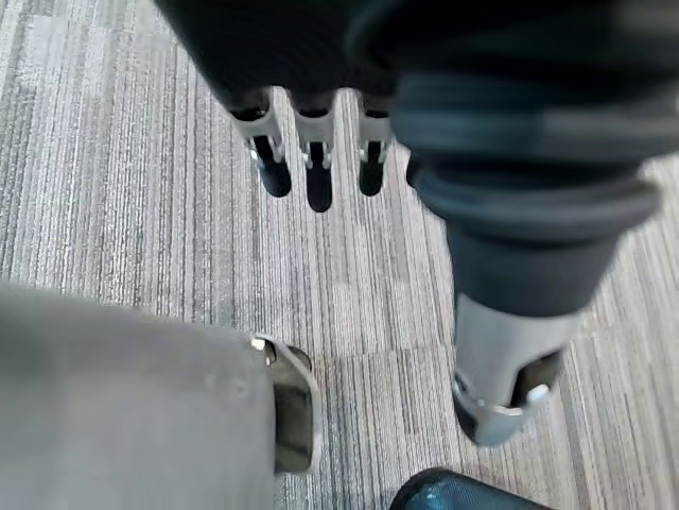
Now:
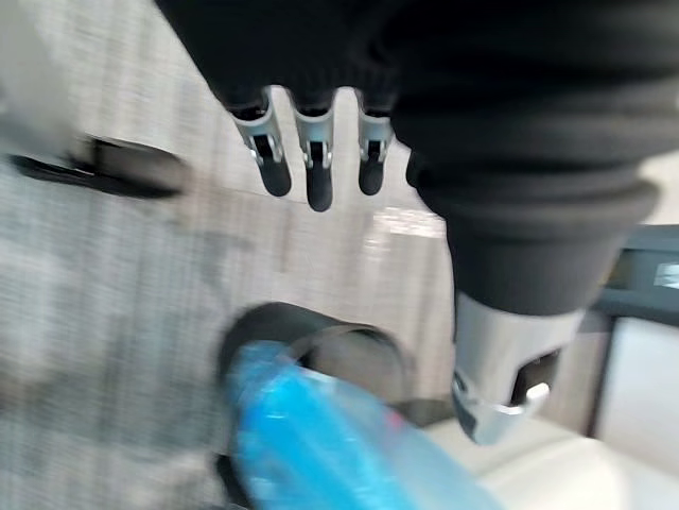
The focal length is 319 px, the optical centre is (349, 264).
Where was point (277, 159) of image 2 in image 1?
on the gripper
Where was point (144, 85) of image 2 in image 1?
[263, 283]
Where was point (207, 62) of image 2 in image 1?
on the gripper
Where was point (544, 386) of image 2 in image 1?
on the gripper
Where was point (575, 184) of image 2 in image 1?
on the gripper
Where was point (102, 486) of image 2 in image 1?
out of view
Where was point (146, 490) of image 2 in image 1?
out of view
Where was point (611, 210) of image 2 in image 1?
on the gripper
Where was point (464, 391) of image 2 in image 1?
on the gripper
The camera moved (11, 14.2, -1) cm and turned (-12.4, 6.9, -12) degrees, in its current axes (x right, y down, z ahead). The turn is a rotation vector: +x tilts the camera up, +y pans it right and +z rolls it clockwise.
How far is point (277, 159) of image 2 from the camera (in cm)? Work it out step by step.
Match in image 1: it moves with the camera, so can't triangulate
Depth by eye ≈ 16.2 cm
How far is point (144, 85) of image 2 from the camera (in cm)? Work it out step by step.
Match in image 1: (263, 283)
Lens distortion: small
With the camera's turn undone = (263, 283) rotated by (12.4, -6.9, 12) degrees = (224, 190)
Disparity in y = 190 - 85 = 105 px
Pixels from centre = 190 - 264 = -74 px
Depth = (focal length * move down - pixels from centre * move ahead) / disparity = (319 * 14.2 - (-74) * (-1)) / 105 = (4529.8 - 74) / 105 = 4455.8 / 105 = 42.4 cm
